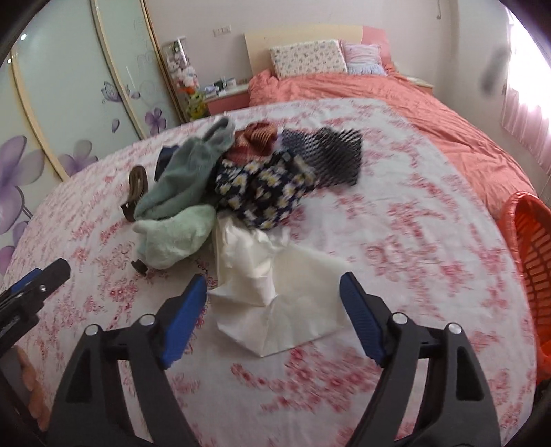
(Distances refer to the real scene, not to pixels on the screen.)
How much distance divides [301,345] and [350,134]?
0.219m

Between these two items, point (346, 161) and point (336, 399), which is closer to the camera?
point (336, 399)

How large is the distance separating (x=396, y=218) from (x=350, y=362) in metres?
0.119

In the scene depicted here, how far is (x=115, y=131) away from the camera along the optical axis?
1027 millimetres

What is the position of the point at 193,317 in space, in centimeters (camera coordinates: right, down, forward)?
(-3.9, 4.5, 9.0)

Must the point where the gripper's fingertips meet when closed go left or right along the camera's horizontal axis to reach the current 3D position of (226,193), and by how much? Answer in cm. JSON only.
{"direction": "left", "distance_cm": 3.2}

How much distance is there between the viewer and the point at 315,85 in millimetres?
1316

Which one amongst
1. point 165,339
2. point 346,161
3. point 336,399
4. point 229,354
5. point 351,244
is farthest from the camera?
point 346,161

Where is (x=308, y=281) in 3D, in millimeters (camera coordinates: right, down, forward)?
(21, 35, 127)

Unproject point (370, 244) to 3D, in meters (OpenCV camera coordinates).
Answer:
(0.072, 0.015, 0.146)

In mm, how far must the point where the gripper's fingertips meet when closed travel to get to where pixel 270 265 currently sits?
12

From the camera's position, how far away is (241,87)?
64.63 inches

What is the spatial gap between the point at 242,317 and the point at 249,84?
1906 mm

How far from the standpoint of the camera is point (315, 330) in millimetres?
113

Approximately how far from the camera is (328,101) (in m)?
0.352

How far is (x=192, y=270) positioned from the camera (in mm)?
156

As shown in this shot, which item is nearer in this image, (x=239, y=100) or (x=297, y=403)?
(x=297, y=403)

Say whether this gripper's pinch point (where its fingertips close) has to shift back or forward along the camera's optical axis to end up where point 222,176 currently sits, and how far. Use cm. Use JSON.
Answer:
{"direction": "forward", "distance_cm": 1.9}

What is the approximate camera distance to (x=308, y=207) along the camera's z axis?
0.180 meters

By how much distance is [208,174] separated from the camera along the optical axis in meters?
0.158

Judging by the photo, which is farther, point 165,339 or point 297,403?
point 297,403

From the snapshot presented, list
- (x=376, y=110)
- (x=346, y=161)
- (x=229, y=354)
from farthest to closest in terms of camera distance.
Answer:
(x=376, y=110) > (x=346, y=161) > (x=229, y=354)

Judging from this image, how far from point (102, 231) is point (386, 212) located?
32.7 cm

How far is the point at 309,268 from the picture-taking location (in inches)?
5.18

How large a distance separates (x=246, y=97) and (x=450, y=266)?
75.52 inches

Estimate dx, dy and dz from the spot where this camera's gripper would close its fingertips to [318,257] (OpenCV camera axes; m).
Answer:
(0.028, -0.015, 0.006)

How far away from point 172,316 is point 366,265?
0.406ft
